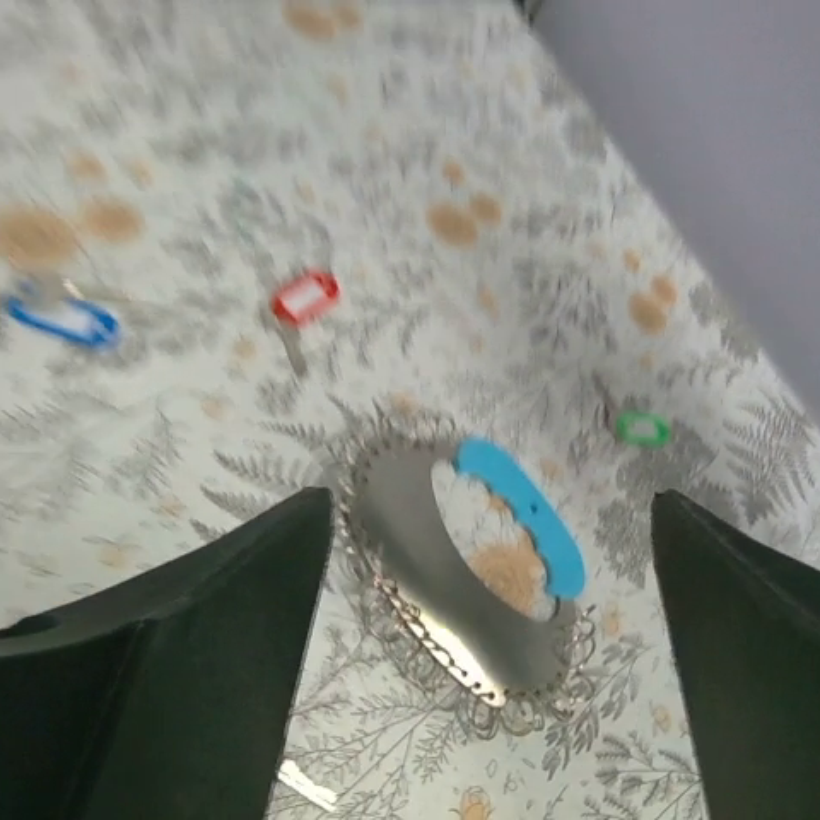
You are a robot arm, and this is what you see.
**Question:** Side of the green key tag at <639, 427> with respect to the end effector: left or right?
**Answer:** Right

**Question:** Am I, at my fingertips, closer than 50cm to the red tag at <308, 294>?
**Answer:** Yes

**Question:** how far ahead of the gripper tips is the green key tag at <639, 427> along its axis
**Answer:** About 234mm

